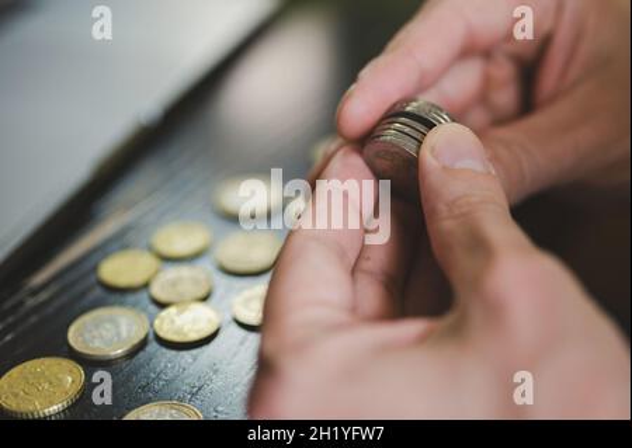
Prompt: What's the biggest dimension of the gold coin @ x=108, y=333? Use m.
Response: close to 0.023 m

